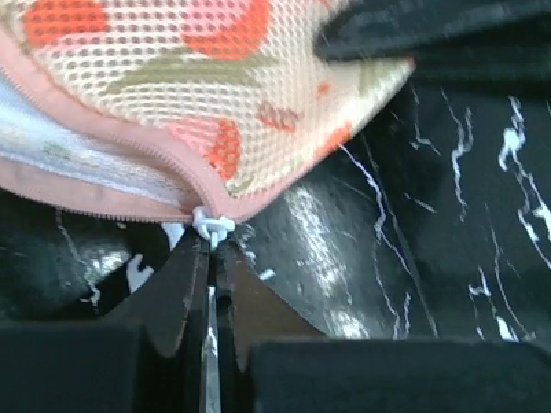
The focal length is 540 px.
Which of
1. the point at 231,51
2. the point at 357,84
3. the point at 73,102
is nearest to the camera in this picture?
the point at 73,102

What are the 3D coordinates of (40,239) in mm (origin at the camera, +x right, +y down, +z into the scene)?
(-72, 10, 158)

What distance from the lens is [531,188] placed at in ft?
0.814

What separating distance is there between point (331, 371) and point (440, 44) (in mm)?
139

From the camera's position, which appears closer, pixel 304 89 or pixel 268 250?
pixel 304 89

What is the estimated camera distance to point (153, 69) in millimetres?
127

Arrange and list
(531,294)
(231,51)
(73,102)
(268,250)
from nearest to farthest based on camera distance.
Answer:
(73,102) < (231,51) < (268,250) < (531,294)

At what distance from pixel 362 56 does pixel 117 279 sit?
10.3 centimetres

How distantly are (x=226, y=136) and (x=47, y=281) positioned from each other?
0.073m

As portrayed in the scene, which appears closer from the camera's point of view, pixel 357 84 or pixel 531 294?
pixel 357 84

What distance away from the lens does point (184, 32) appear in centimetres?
13.1

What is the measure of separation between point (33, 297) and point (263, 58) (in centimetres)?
9.7

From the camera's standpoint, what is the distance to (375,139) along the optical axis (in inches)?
8.57

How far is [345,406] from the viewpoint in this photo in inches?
1.50

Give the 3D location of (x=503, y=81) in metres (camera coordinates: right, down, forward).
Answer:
(0.070, -0.039, 0.169)

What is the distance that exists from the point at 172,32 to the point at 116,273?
0.257ft

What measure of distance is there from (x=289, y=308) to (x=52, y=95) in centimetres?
7.0

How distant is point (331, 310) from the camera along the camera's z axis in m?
0.196

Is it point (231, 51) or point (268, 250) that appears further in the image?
point (268, 250)

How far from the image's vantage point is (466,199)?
0.760ft

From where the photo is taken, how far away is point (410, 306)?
21.1cm

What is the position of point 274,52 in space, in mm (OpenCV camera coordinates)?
(-1, -43, 147)

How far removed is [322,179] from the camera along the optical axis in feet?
0.669
